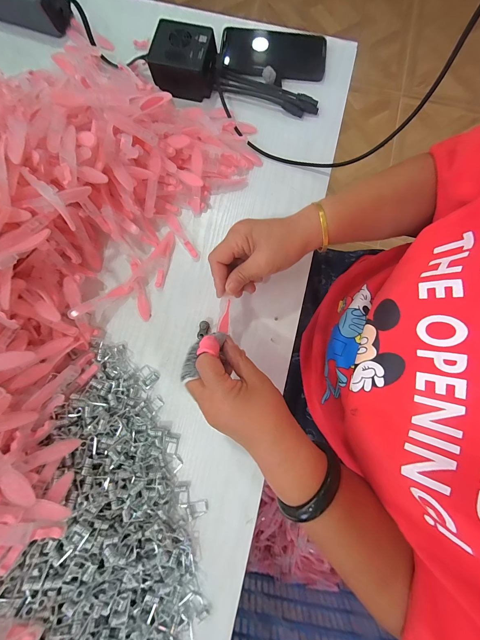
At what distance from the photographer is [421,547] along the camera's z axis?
0.210 m

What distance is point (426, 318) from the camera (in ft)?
0.708

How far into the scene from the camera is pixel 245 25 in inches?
14.30

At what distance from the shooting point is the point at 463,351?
0.195 metres

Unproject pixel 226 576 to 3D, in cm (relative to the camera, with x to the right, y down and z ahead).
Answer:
(-1.3, 27.5, 31.7)

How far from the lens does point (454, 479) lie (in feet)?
0.586

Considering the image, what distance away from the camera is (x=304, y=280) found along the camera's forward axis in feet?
1.075

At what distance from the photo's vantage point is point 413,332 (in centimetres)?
22.5

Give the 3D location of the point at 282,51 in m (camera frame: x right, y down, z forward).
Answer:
(0.063, -0.403, 0.349)

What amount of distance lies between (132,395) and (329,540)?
0.247 meters

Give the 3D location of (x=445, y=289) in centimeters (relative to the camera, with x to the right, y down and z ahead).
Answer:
(17.0, -2.6, 20.1)

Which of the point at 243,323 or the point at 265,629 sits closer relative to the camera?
the point at 243,323

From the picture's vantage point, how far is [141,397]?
1.099ft

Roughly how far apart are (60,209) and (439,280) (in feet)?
1.181

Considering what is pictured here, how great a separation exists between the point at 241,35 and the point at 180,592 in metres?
0.720

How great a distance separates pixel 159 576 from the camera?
0.306 metres

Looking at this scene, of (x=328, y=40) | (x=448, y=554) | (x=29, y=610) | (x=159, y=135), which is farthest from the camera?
(x=328, y=40)

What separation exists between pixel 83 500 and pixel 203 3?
79.10 inches

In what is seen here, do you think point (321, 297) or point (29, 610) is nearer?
point (29, 610)

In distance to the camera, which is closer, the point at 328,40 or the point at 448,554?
the point at 448,554

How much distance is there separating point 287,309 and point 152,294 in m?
0.176

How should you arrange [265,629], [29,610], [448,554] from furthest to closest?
[265,629], [29,610], [448,554]

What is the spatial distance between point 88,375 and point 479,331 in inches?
15.11
